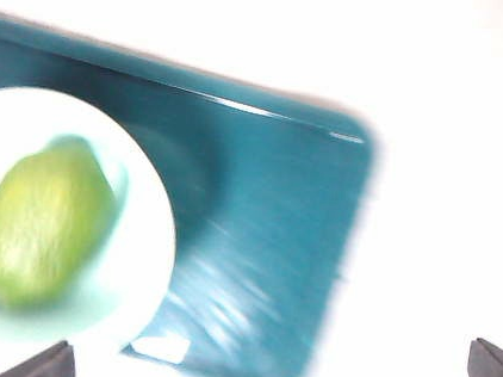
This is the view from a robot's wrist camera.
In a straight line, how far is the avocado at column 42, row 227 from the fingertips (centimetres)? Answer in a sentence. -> The separation between the fingertips and the avocado at column 42, row 227 measures 15.1 centimetres.
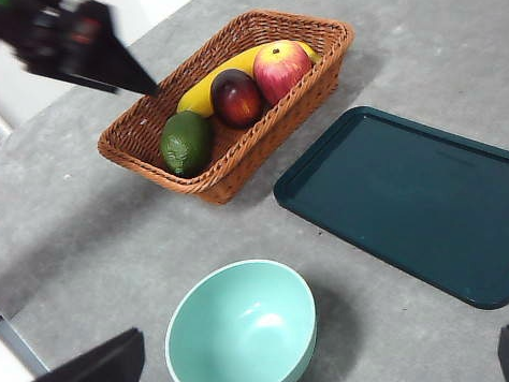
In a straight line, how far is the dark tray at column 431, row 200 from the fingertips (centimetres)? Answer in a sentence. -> The separation between the fingertips and the dark tray at column 431, row 200 measures 36.3 centimetres.
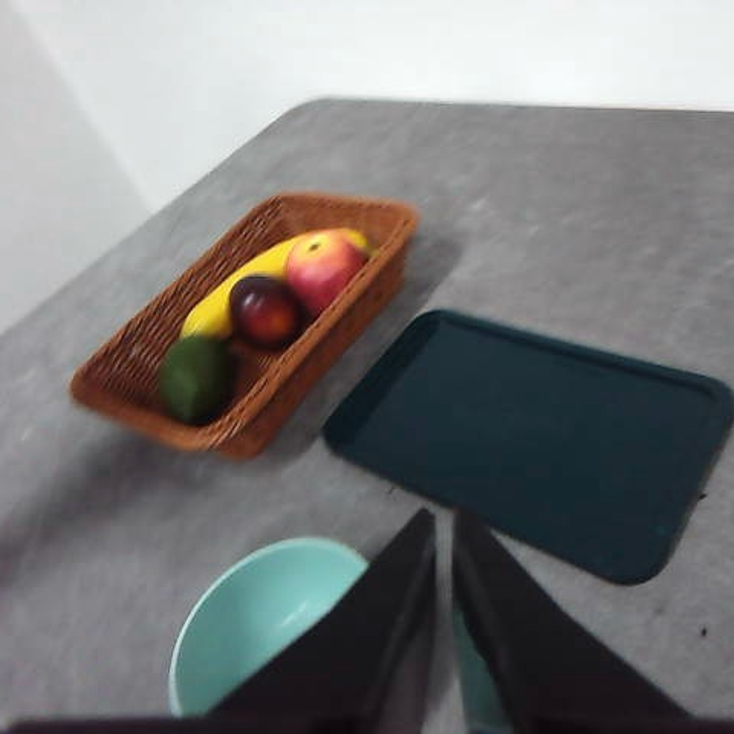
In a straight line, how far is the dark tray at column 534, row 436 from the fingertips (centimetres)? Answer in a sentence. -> The separation between the fingertips and the dark tray at column 534, row 436 measures 36.3 centimetres.
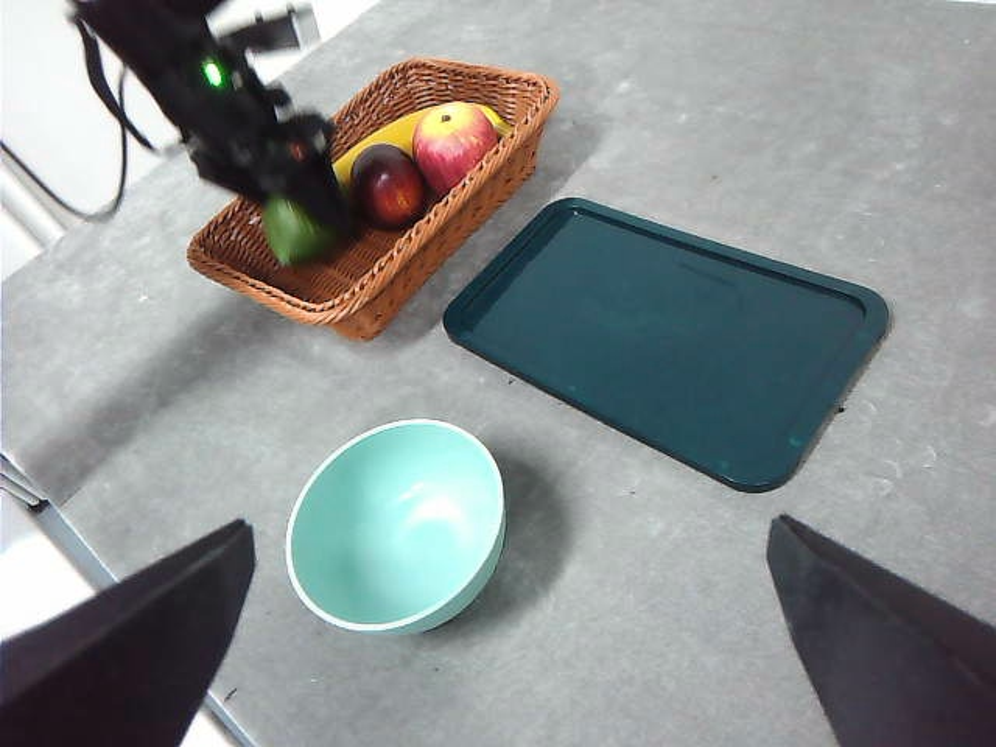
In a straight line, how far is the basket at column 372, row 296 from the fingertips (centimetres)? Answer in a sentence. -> The separation between the fingertips and the basket at column 372, row 296 measures 38.3 centimetres.
